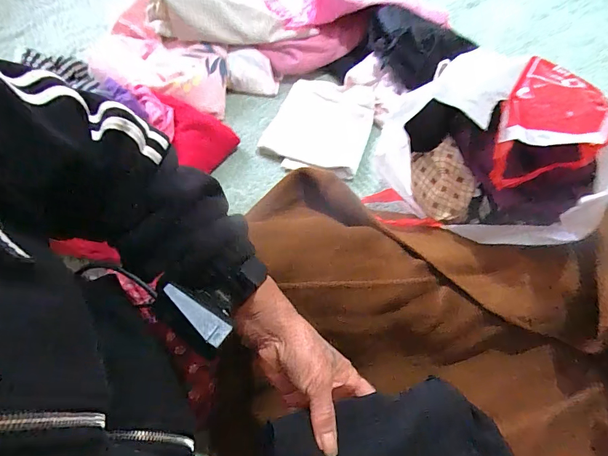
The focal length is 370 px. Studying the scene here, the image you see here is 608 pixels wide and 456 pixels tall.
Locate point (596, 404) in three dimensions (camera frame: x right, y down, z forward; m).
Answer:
(0.347, 0.208, 0.412)

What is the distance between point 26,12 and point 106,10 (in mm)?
152

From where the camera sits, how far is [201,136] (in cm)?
63.4

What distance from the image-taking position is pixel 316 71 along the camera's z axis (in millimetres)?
762

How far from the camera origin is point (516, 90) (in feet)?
1.401

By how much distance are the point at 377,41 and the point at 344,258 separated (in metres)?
0.505

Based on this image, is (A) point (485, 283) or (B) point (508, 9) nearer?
(A) point (485, 283)

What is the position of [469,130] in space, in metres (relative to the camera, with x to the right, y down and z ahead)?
(0.238, -0.140, 0.508)

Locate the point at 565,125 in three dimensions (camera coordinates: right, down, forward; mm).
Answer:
(280, -109, 372)

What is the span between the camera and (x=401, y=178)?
0.560 meters

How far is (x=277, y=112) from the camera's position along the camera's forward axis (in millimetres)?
727

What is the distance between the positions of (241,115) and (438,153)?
38.8 cm

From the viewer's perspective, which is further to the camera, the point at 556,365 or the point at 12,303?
the point at 556,365

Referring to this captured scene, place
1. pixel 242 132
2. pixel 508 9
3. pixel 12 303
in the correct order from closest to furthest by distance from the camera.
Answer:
1. pixel 12 303
2. pixel 242 132
3. pixel 508 9

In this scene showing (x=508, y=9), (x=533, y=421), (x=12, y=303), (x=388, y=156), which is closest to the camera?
(x=12, y=303)

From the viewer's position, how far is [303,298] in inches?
16.52

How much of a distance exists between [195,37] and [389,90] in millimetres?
392

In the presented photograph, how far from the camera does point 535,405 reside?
431 millimetres

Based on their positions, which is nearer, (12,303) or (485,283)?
(12,303)

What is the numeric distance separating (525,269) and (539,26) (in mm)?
731

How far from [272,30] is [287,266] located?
0.538 metres

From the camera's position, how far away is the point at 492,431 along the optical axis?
40.3cm

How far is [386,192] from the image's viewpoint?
569 millimetres
